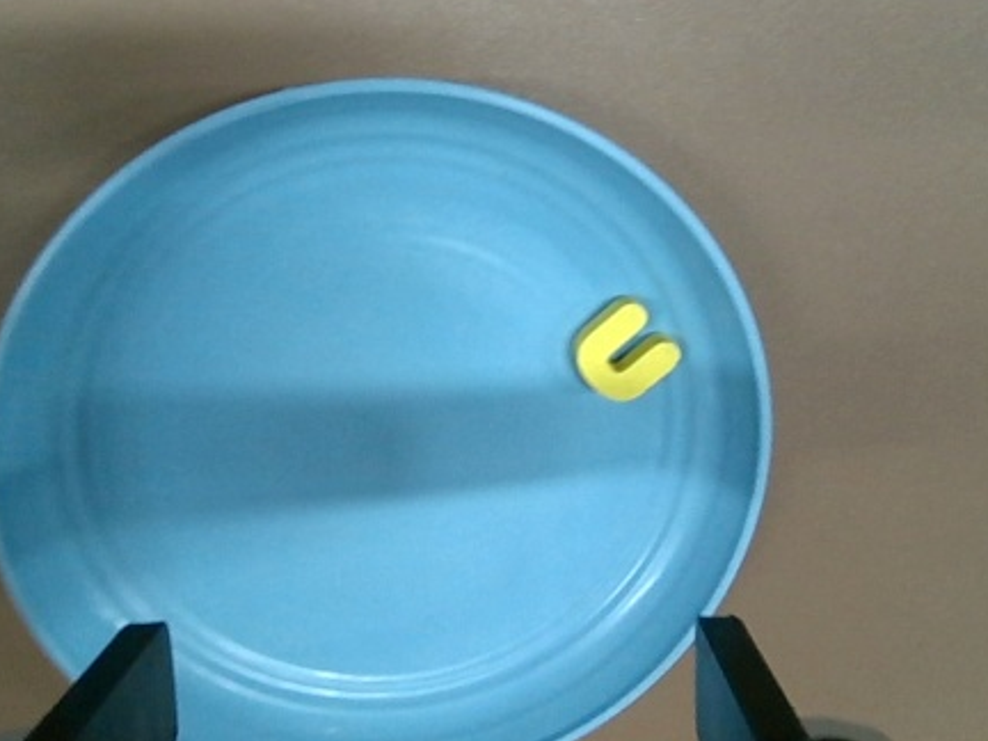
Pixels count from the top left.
How far forward, along the gripper's axis, is the blue plate at pixel (293, 424) from the tips of the jaws? 7.7cm
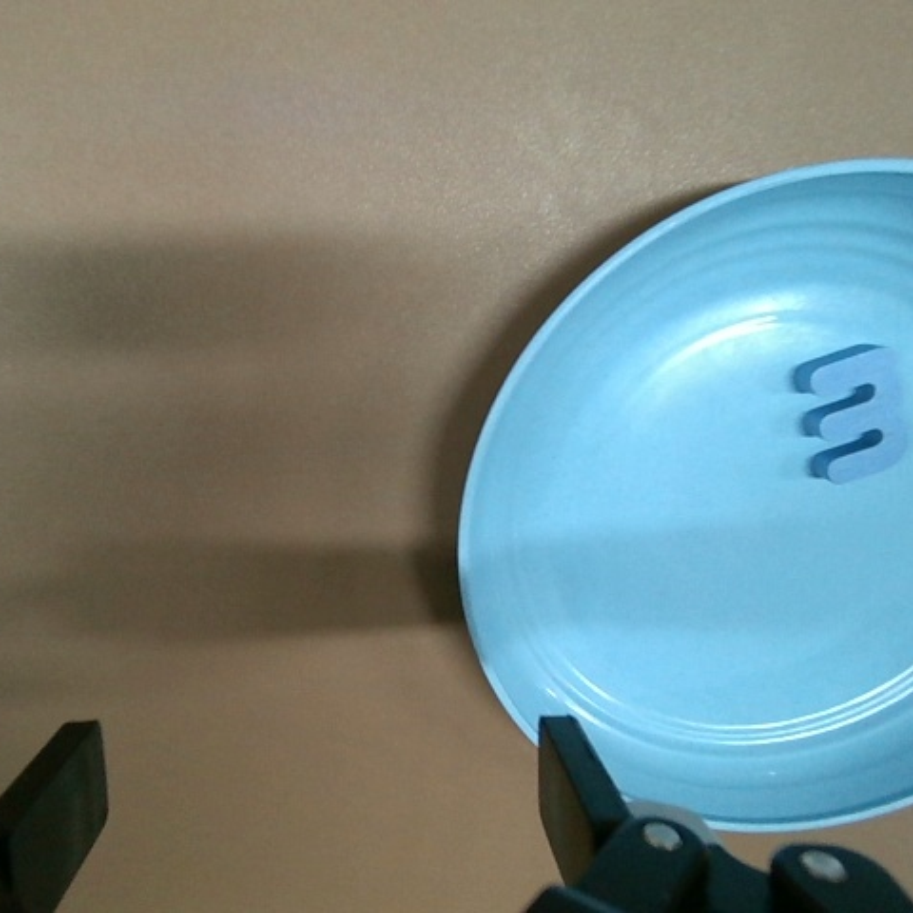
How far forward, along the gripper's axis, is the blue plate at pixel (719, 518) from the tips of the jaws? 6.3cm
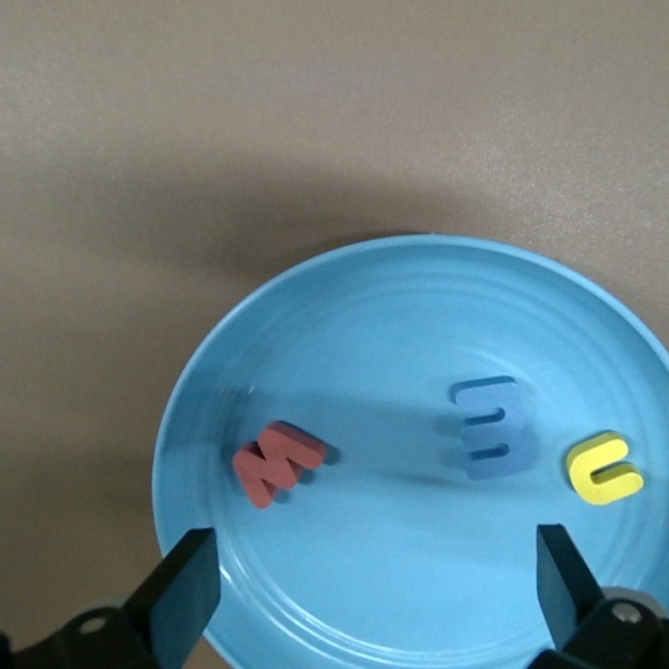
How far forward, along the gripper's axis, is the blue plate at pixel (393, 560) from the tips of the jaws? 5.0cm
